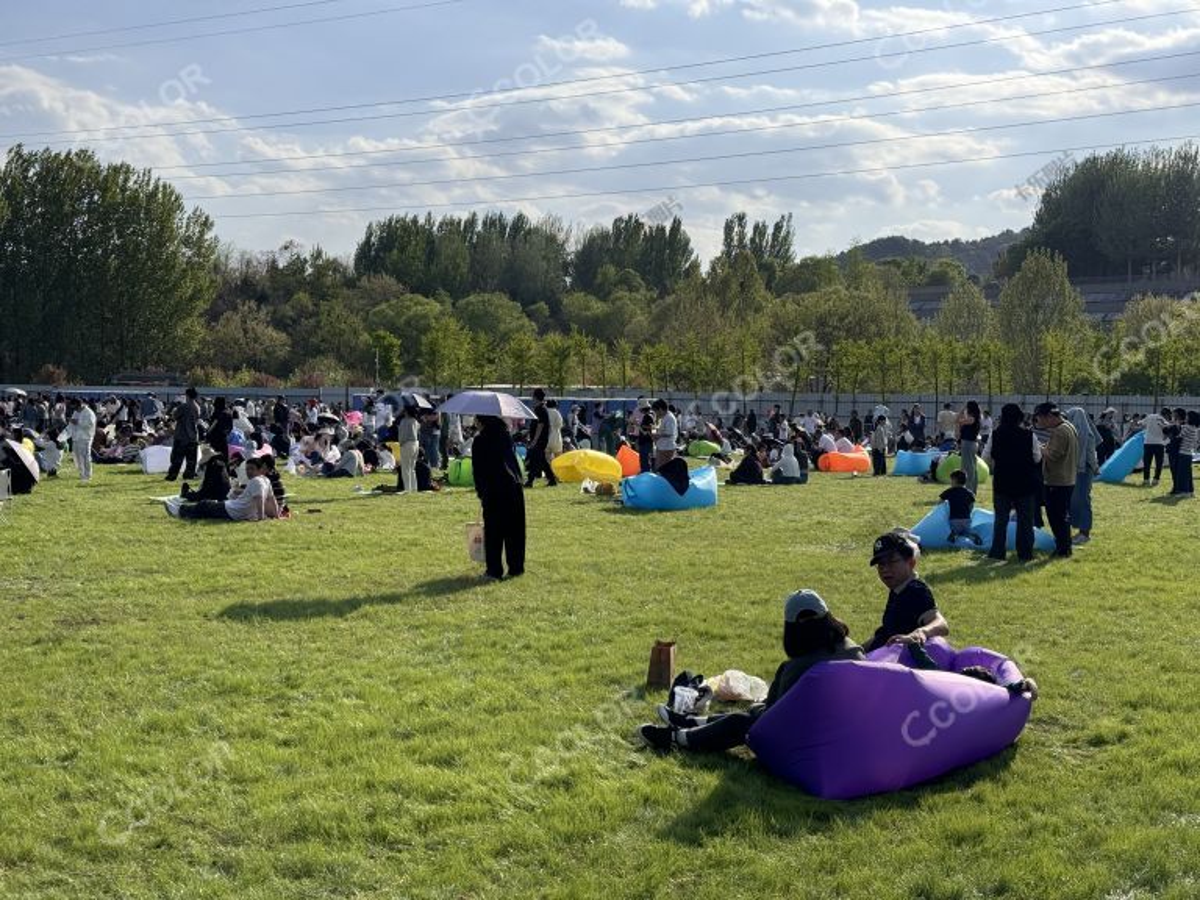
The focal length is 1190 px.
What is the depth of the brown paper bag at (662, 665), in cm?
754.7
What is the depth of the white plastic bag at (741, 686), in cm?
729.7
